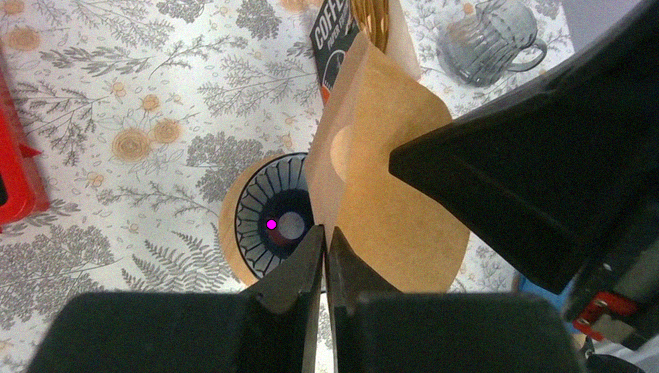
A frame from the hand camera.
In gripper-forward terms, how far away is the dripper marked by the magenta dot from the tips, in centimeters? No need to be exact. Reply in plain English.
The dripper marked by the magenta dot lies ahead of the gripper tips, along the gripper axis, by 7 cm.

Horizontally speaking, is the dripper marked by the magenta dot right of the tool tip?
Nope.

